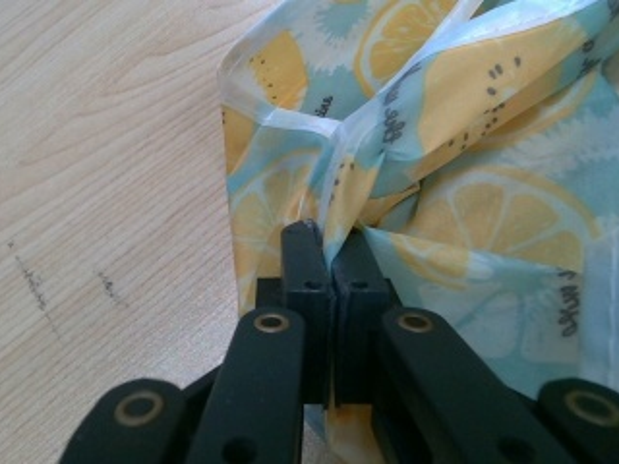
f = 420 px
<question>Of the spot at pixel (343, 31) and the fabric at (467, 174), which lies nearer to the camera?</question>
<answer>The fabric at (467, 174).</answer>
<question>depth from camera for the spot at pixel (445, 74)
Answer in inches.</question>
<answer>3.8 inches.</answer>
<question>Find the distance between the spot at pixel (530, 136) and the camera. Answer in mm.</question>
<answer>105 millimetres.</answer>
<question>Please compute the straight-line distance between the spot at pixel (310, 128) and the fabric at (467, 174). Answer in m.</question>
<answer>0.041 metres.</answer>
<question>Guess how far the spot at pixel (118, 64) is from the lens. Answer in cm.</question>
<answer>15.7 centimetres.</answer>
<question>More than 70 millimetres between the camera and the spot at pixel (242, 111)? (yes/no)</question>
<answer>Yes.</answer>
